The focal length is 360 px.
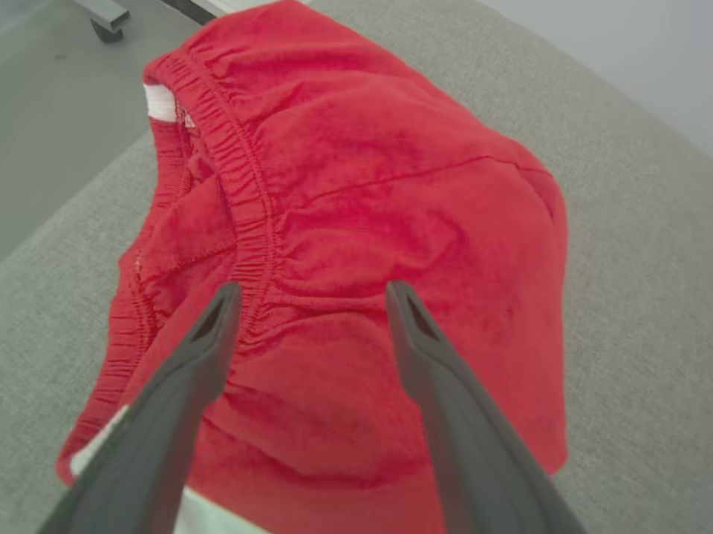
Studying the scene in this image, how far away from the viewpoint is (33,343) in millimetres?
139

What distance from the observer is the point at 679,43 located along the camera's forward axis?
347 millimetres

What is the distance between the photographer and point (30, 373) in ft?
0.435

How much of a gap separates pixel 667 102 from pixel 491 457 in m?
0.475

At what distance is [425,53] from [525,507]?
0.296 m

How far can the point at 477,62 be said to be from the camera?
10.82 inches

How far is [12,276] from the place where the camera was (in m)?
0.155

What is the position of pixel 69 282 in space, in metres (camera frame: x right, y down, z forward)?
(-0.140, 0.007, 0.156)

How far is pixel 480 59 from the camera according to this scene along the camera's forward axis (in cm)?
27.6

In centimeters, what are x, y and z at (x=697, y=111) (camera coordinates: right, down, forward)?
(33.6, -15.4, 38.2)

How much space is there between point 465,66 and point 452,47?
2.0 cm

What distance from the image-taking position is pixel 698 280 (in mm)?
239

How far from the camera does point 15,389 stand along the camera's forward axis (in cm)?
12.9

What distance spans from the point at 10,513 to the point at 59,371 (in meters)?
0.056

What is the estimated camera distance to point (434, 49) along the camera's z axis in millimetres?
279

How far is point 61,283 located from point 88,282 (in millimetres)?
14

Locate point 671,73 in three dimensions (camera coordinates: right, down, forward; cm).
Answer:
(29.8, -18.4, 36.8)

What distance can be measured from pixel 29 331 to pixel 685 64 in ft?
1.797
